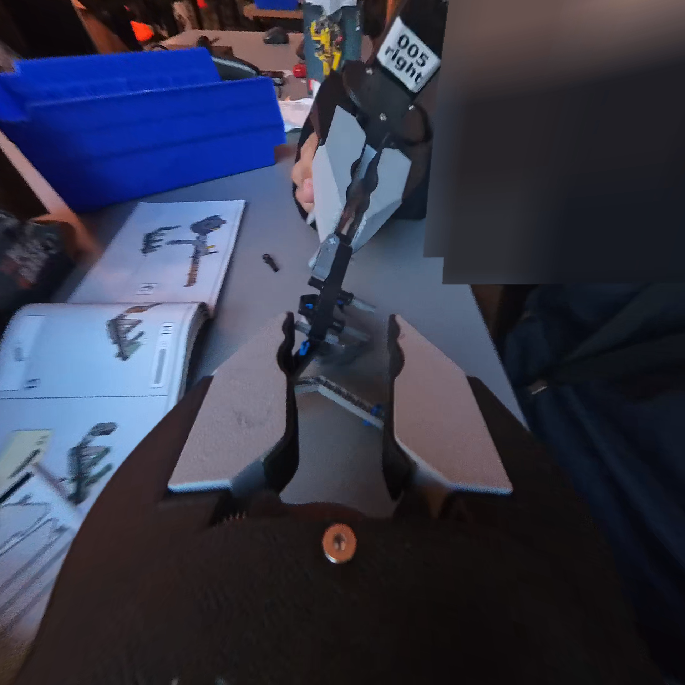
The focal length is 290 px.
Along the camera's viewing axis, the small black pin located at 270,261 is 11 inches out.
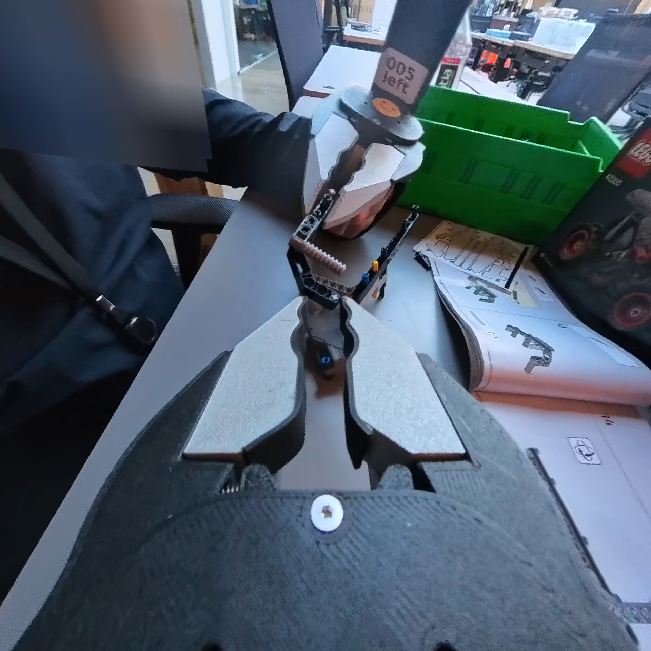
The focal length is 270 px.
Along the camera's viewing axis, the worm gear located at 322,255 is 6 inches out.
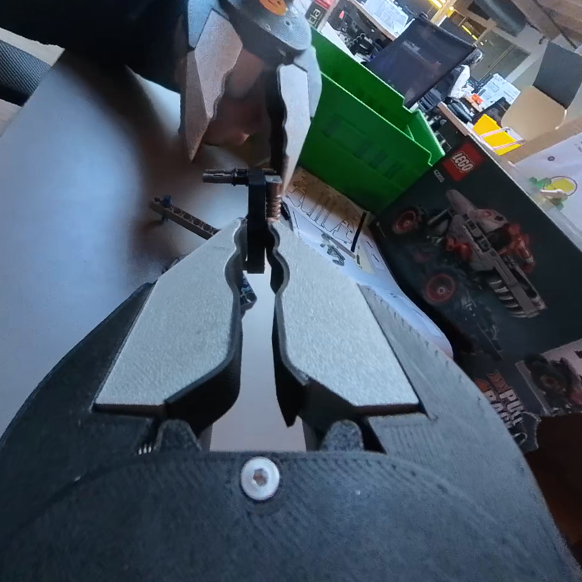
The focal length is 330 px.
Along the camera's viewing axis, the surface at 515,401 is 11 inches out.
